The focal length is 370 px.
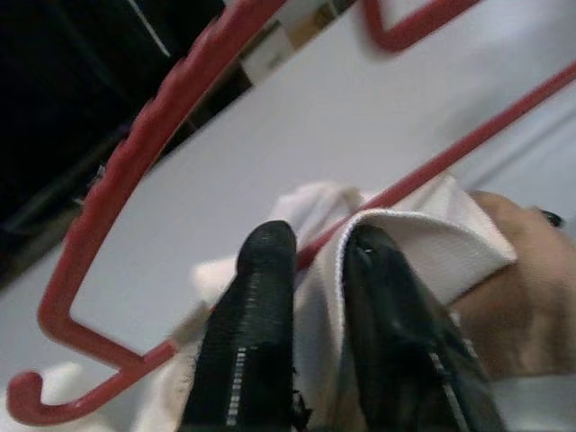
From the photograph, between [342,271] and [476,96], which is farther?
[476,96]

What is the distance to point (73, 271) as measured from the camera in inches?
3.94

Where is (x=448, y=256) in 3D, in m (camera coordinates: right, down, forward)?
(0.042, 0.011, 0.097)

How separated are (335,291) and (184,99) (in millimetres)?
55

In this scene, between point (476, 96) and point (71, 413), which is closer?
point (71, 413)

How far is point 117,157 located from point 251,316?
0.053 m

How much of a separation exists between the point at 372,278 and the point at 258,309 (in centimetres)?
2.3

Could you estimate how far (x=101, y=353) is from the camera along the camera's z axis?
125 mm

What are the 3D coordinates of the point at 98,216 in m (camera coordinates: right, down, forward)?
(-0.049, 0.000, 0.093)

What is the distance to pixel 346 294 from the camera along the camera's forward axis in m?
0.078

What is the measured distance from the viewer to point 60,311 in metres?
0.107

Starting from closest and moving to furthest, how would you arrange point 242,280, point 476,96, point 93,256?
point 242,280
point 93,256
point 476,96

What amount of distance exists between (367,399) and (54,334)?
97 mm

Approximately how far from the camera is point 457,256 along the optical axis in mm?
97

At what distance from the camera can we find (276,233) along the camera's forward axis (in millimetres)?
87

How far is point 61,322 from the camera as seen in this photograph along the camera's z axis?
0.109 meters

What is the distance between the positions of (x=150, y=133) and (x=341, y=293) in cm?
5.7

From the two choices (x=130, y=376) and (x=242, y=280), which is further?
(x=130, y=376)

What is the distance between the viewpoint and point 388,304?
0.216ft

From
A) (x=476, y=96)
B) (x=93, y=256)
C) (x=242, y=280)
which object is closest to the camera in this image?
(x=242, y=280)

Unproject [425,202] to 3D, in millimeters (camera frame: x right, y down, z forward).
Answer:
(41, -4, 112)

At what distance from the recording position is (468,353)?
2.55 inches

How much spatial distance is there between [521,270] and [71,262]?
11.9 cm
